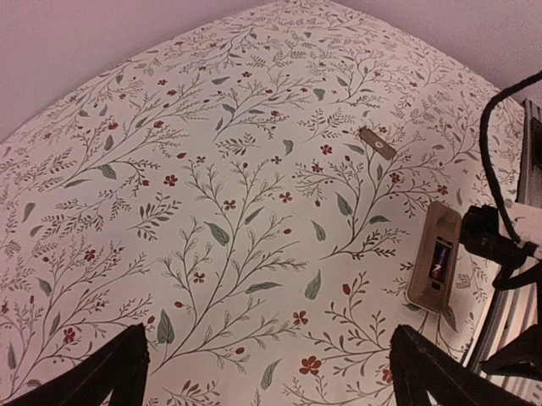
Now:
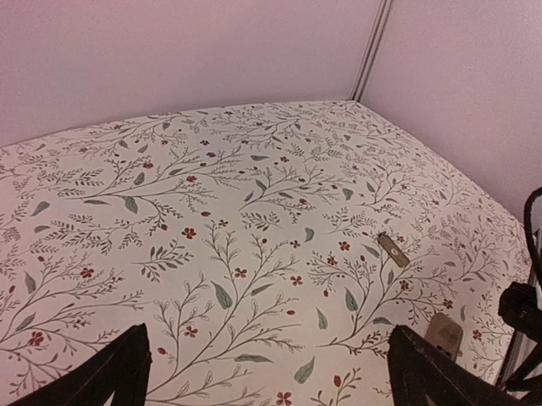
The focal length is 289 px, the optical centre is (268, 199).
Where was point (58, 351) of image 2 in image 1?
[90, 339]
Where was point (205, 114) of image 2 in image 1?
[155, 52]
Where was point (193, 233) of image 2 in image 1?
[175, 179]
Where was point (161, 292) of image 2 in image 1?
[161, 248]
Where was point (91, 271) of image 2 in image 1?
[93, 252]
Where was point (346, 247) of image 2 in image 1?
[329, 150]
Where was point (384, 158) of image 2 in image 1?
[351, 47]
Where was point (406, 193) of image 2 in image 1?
[380, 80]
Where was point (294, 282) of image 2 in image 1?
[283, 199]
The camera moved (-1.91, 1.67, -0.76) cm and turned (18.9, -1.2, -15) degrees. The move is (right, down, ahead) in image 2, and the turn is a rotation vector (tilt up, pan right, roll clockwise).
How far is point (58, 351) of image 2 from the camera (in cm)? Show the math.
In image 1: (90, 339)
Lens distortion: too large to triangulate
Depth by eye ≈ 18.5 cm
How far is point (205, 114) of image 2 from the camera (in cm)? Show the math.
In image 1: (155, 52)
Lens distortion: too large to triangulate
Depth by eye ≈ 57.7 cm
